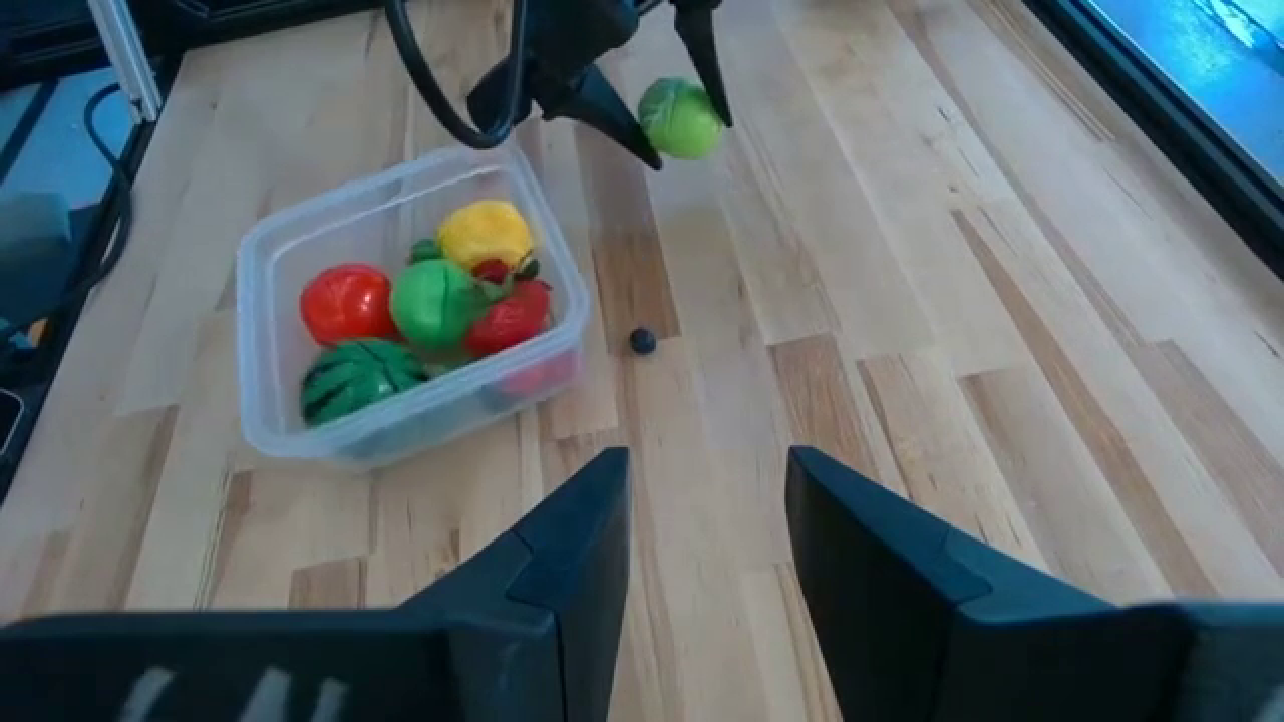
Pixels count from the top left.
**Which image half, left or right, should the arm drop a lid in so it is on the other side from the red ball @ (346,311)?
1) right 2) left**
1

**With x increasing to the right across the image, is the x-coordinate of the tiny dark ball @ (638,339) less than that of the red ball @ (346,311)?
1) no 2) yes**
1

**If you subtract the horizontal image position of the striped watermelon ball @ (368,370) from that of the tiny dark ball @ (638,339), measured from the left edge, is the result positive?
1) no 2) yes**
2

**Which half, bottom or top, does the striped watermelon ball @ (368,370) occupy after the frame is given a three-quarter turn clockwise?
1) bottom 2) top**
1

